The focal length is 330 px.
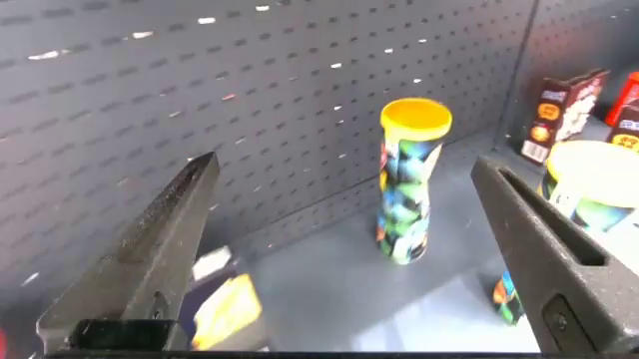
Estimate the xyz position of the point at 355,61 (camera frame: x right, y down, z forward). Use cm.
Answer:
(4.7, -14.8, 38.8)

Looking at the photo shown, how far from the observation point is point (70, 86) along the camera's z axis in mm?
255

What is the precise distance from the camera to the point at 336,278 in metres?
0.419

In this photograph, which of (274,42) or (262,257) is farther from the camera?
(262,257)

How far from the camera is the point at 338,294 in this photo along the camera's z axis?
40.0cm

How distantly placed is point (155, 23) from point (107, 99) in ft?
0.248

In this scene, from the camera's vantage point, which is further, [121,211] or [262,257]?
[262,257]

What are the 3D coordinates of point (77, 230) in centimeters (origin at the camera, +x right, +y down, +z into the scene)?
(-23.5, 4.6, 31.6)

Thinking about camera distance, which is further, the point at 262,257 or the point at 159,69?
the point at 262,257

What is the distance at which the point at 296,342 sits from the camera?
360 millimetres

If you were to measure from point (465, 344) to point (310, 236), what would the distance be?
0.234m

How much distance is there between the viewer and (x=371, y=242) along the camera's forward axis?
0.458 metres

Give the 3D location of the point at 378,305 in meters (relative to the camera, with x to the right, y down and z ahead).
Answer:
(0.074, 0.144, 0.384)

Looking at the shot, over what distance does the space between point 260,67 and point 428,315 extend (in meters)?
0.332

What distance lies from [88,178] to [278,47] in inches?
8.66

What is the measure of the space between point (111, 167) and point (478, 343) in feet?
1.375

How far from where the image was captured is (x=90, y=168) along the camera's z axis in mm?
293

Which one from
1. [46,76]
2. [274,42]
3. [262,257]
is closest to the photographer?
[46,76]

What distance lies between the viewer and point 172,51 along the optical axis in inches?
11.11

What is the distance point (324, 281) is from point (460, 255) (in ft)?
0.602

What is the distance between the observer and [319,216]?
1.588 ft

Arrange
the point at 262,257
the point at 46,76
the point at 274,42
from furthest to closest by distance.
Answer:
the point at 262,257
the point at 274,42
the point at 46,76

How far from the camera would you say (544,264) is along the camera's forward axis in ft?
0.289
